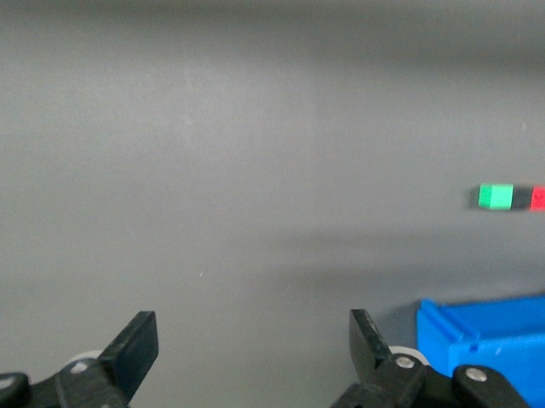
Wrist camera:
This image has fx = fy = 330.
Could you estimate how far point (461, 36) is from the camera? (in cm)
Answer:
approximately 54.3 centimetres
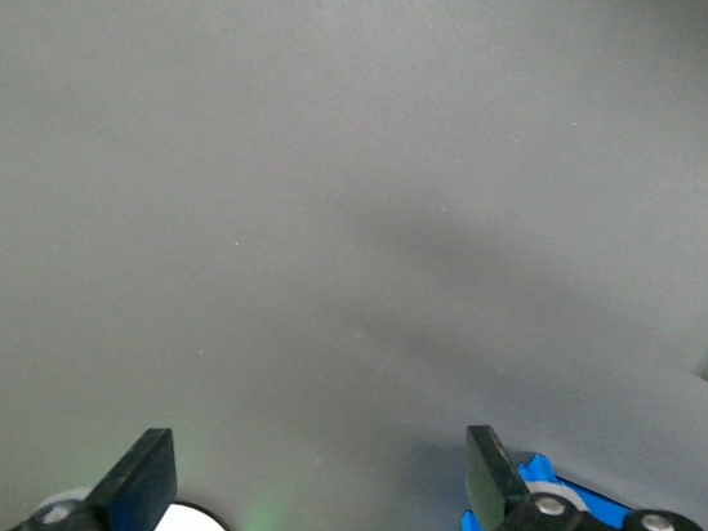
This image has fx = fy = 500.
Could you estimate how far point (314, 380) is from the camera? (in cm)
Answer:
approximately 56.1 centimetres
